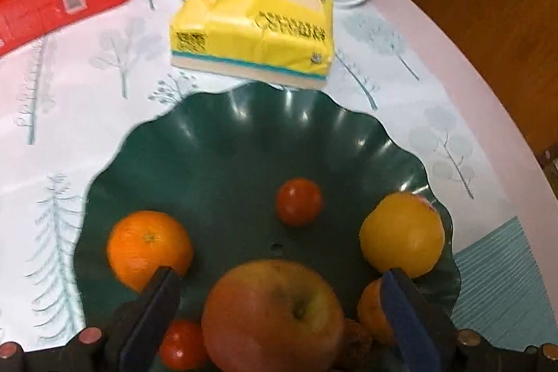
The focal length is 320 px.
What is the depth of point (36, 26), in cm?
23.6
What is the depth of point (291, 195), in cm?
18.5
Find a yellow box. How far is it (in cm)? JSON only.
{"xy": [251, 33], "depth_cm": 22.1}
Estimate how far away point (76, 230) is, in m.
0.180
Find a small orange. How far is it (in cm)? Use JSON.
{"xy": [147, 241], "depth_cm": 14.8}
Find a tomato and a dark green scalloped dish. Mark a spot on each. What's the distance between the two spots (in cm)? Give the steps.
Tomato: at (299, 201), depth ≈ 18.4 cm
Dark green scalloped dish: at (213, 162), depth ≈ 21.2 cm
Gap in the image plane ≈ 6.1 cm
Depth gap = 21.2 − 18.4 = 2.8 cm
Distance = √(gap in the image plane² + depth gap²) = √(6.1² + 2.8²) = 6.7 cm
